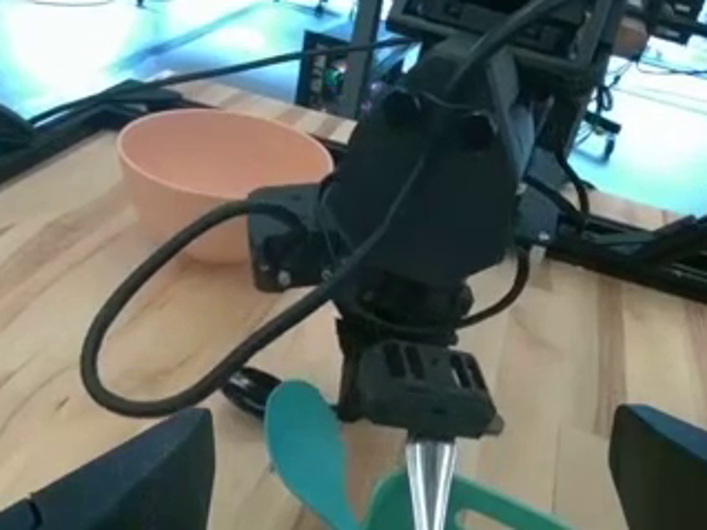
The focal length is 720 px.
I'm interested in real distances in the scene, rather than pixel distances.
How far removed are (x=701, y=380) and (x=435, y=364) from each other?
0.964 ft

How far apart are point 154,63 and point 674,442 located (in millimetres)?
3604

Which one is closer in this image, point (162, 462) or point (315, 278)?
point (162, 462)

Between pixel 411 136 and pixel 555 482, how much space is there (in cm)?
24.5

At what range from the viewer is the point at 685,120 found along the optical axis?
379.9 cm

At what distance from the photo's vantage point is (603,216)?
712 mm

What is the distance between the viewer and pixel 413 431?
0.295m

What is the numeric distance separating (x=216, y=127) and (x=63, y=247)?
150 millimetres

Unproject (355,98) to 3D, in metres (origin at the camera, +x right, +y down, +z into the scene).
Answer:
(0.006, -0.454, 2.015)

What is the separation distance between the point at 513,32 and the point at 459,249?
0.071 m

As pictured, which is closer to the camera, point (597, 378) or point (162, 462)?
point (162, 462)

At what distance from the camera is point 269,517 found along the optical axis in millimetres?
339

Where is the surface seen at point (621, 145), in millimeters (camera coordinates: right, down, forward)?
(1235, -546, 3332)

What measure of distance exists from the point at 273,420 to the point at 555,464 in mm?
191

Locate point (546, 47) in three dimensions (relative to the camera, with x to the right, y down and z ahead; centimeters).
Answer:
(7.0, -7.9, 26.7)

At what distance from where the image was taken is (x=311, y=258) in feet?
1.048

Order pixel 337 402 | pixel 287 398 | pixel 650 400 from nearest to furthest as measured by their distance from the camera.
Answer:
pixel 287 398 → pixel 337 402 → pixel 650 400

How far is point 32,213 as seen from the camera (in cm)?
53.7

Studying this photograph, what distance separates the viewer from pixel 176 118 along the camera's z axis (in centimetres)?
55.3

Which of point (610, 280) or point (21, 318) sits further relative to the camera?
point (610, 280)

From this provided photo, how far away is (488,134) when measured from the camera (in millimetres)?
228

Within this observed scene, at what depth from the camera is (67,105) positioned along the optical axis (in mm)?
673

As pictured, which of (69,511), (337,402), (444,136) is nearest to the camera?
(69,511)
